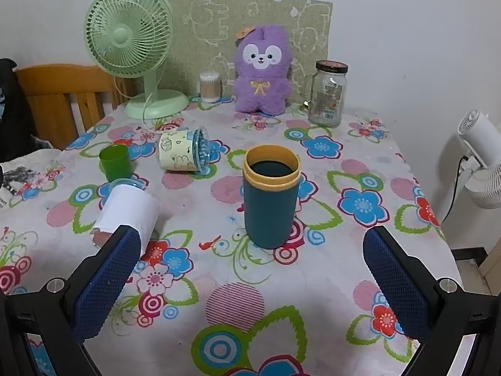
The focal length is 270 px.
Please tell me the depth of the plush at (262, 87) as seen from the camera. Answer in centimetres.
~60.5cm
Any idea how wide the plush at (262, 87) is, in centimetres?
~12.6cm
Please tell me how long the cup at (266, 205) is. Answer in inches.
~4.7in
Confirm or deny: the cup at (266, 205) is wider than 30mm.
yes
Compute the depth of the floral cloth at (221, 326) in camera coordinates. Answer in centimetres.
~21.4cm
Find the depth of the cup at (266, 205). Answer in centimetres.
~26.0cm
